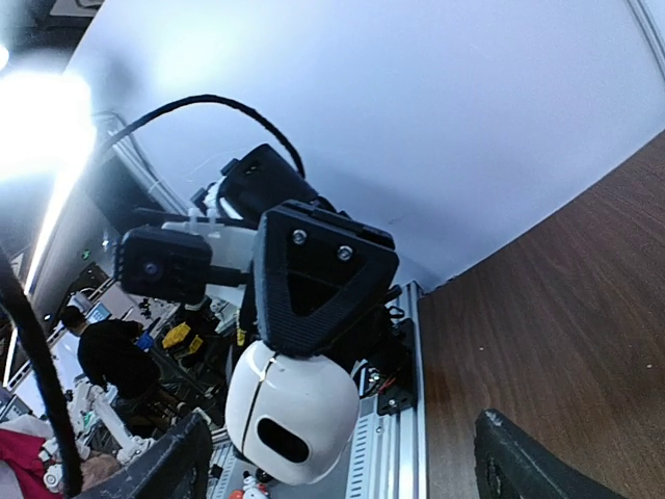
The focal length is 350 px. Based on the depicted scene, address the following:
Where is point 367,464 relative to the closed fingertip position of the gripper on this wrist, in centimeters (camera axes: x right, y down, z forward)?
(4.1, 25.5, 34.6)

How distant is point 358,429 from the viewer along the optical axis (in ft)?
1.673

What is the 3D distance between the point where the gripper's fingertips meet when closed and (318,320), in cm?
4.0

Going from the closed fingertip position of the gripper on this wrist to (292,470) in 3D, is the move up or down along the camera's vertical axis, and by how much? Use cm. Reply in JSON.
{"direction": "down", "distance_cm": 2.1}

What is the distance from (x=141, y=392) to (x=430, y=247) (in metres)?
2.570

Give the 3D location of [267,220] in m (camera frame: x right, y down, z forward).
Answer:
(-0.030, -0.011, 0.149)

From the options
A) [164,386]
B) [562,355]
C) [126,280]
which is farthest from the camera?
[164,386]

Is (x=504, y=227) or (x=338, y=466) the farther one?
(x=504, y=227)

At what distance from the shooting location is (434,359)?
0.525m

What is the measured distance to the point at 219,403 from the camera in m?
2.710

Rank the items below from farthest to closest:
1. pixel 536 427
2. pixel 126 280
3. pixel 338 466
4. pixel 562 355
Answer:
pixel 338 466 → pixel 562 355 → pixel 536 427 → pixel 126 280

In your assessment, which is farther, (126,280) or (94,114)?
(94,114)

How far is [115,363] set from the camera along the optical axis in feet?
7.211

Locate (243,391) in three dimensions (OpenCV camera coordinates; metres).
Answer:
(-0.031, 0.048, 0.107)

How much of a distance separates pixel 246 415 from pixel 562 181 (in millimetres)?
689

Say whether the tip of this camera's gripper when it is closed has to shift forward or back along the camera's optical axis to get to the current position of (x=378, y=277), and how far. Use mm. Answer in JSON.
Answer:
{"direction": "forward", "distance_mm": 52}

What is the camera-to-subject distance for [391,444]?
0.440 m

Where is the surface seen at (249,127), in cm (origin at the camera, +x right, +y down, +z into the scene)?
(-16.2, -22.2, 61.6)

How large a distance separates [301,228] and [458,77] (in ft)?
1.712

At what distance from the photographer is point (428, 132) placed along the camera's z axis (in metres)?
0.583

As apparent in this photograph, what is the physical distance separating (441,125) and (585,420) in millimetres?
501

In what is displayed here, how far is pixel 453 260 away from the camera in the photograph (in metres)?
0.688

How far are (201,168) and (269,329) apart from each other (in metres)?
0.636

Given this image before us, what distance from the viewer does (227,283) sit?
18.2cm

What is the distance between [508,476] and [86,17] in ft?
9.112

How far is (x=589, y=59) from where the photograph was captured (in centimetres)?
46.9

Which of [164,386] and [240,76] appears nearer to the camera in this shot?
[240,76]
